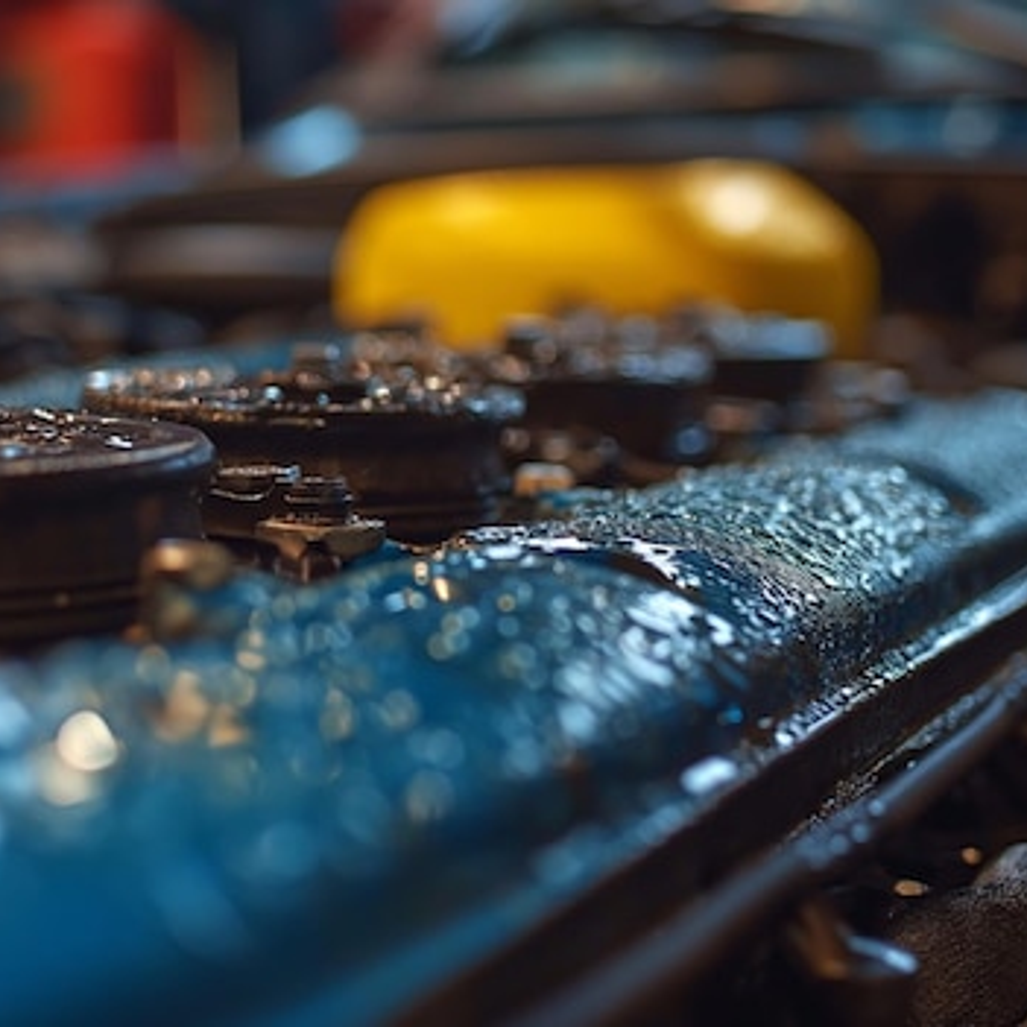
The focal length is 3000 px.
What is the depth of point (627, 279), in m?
0.849
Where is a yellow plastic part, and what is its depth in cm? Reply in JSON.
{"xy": [604, 250], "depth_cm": 84.7}
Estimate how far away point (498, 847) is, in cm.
39.5
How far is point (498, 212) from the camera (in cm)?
84.8
